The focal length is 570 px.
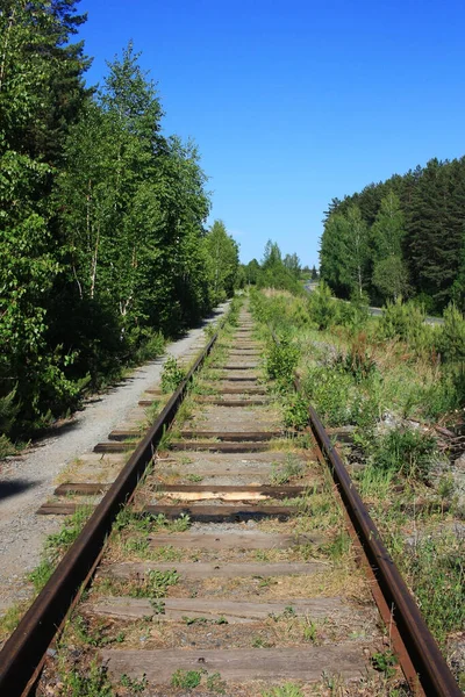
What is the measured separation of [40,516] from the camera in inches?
171

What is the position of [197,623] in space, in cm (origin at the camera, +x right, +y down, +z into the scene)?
(-18, 136, 285)

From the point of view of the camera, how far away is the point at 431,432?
226 inches

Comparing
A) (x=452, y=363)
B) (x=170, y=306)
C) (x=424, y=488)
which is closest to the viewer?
(x=424, y=488)

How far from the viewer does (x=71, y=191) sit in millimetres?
12180

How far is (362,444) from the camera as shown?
562 cm

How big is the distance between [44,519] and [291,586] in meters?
2.02

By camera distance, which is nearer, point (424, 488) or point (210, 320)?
point (424, 488)

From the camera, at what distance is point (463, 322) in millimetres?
10484

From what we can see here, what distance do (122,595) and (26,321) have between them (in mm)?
4333

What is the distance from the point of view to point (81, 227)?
12.5 m

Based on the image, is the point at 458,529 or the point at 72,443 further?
the point at 72,443

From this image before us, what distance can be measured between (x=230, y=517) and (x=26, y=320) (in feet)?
12.6

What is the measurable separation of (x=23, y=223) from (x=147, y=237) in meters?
7.74

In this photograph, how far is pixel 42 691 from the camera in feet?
7.65

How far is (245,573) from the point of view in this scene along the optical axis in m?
3.34

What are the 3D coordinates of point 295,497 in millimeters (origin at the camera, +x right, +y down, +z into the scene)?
(500, 1178, 4520)

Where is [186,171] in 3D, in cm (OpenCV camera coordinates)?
(-202, -778, 2516)

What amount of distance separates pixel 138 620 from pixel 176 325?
775 inches

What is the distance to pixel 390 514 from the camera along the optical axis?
408cm

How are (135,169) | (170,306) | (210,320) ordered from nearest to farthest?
(135,169)
(170,306)
(210,320)

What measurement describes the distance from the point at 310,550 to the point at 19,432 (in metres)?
4.75

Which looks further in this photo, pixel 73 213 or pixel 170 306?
pixel 170 306
